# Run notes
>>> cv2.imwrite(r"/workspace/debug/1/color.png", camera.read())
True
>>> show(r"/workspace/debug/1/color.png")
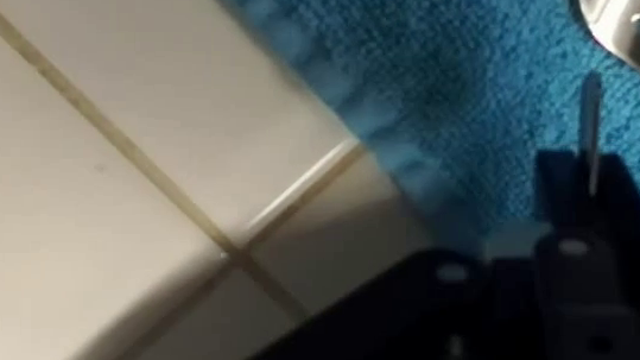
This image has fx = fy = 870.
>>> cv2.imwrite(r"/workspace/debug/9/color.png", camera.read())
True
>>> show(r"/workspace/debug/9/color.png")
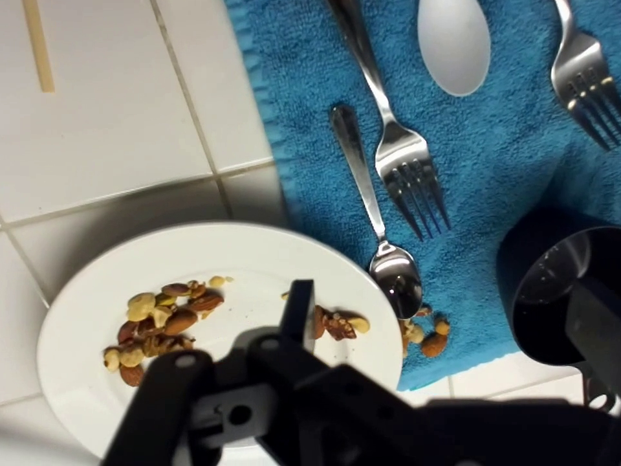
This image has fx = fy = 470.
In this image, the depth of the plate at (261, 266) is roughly 10.5 in.
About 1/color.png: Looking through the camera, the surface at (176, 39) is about 6.4 in away.
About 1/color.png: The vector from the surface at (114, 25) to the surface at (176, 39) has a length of 0.4 in.
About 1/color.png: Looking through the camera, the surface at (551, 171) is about 6.1 in away.
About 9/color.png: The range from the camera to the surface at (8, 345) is 11.8 in.
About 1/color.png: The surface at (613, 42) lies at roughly 7.0 in from the camera.
